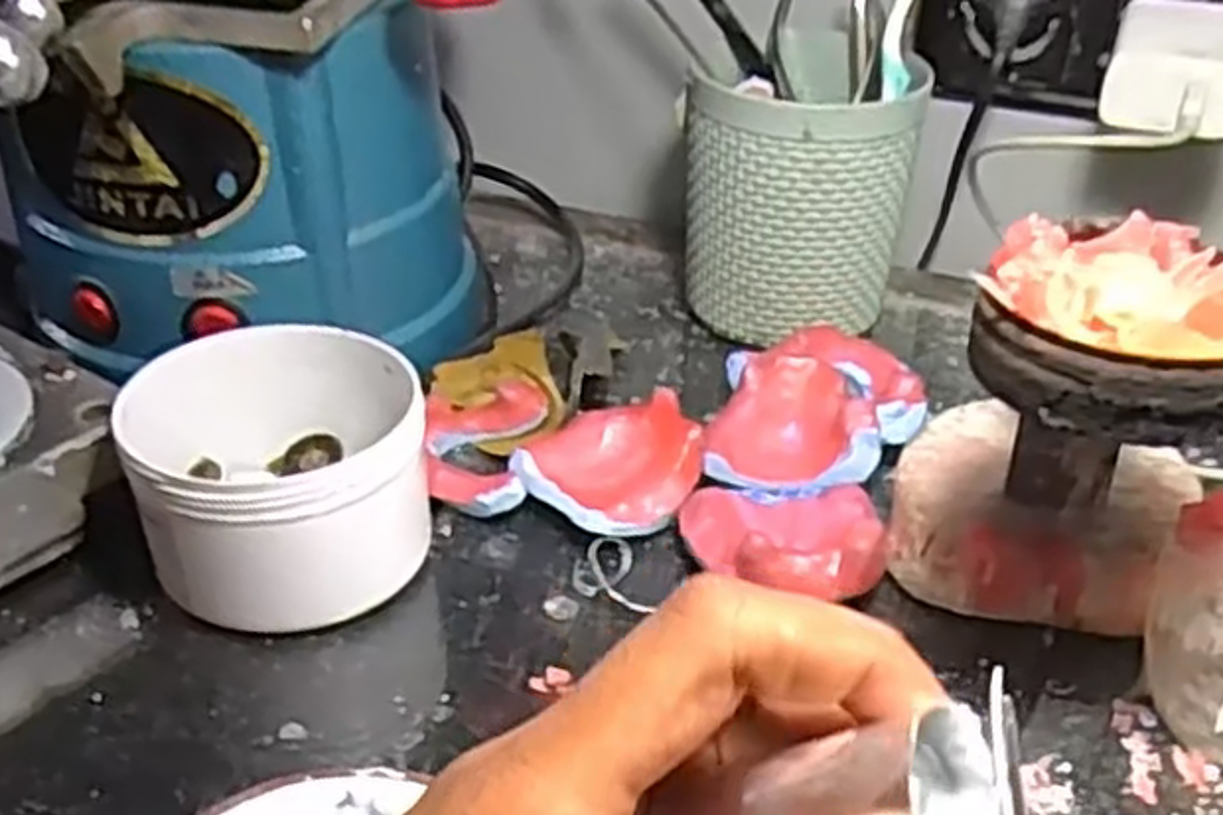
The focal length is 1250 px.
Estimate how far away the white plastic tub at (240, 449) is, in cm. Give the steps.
Endpoints: (112, 436), (425, 436)
Physical span ~ 10.4 cm
Apparent span = 425 - 112 = 313 px
Depth = focal length * physical span / apparent span = 1250 * 10.4 / 313 = 41.5 cm
